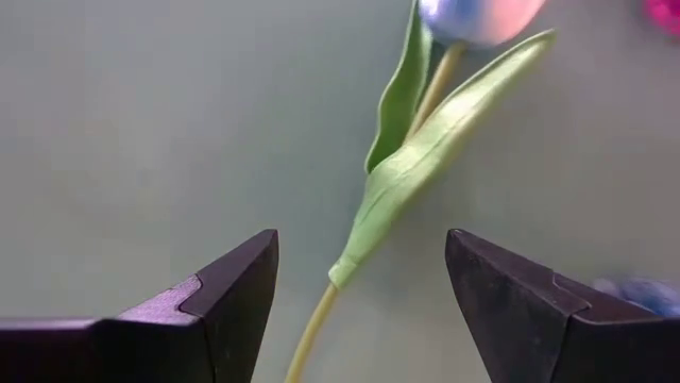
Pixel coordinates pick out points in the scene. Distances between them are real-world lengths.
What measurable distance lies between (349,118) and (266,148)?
3.4cm

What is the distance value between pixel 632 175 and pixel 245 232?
5.66 inches

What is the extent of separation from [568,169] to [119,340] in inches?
5.47

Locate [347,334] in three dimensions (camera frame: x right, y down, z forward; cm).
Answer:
(0.4, 5.8, 13.8)

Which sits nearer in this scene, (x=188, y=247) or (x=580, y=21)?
(x=580, y=21)

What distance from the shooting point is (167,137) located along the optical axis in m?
0.135

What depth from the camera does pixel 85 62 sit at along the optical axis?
134 millimetres

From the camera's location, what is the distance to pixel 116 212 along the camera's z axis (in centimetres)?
14.1

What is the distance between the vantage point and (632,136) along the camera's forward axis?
4.71 inches

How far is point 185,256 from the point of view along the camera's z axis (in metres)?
0.141

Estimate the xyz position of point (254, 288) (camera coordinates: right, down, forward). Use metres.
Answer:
(-0.020, 0.024, 0.081)

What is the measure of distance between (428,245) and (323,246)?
40 millimetres

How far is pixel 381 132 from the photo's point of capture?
12.5cm

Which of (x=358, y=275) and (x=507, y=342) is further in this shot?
(x=358, y=275)

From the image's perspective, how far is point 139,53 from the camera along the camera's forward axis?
5.21 inches

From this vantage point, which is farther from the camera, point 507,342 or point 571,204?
point 571,204

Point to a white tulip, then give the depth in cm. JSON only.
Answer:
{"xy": [409, 160], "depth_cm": 9.8}

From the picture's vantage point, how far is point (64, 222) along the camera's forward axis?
0.472 ft
